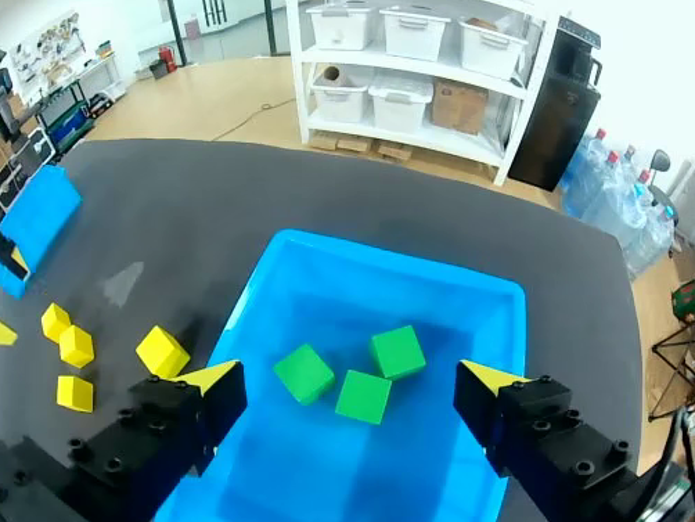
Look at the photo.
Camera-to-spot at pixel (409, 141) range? roughly 53.1 in
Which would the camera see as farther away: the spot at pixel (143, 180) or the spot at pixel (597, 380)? the spot at pixel (143, 180)
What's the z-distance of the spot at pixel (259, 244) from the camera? roughly 11.0 in
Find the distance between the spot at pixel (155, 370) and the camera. roughly 7.1 in
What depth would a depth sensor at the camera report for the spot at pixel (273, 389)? roughly 7.7 in
